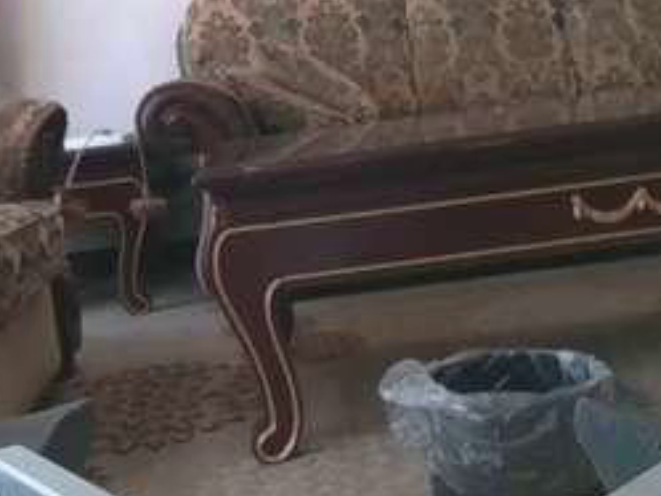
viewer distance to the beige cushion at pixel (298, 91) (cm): 305.1
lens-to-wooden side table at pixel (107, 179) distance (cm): 302.7
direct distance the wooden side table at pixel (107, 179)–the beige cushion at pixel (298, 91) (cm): 60.9
